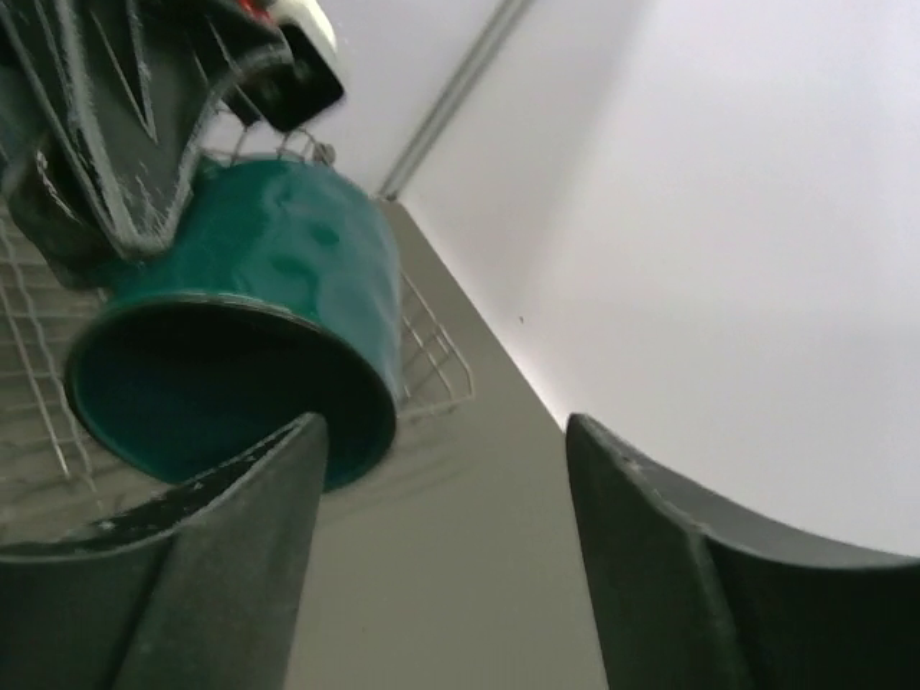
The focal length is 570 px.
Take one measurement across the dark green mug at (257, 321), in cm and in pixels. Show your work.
Real span ≈ 7.6 cm
Endpoints: (99, 316), (400, 327)
Span in pixels = sqrt((400 - 99)^2 + (327 - 316)^2) = 301 px
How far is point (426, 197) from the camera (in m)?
0.970
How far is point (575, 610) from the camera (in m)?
0.606
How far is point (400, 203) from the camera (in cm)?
100.6
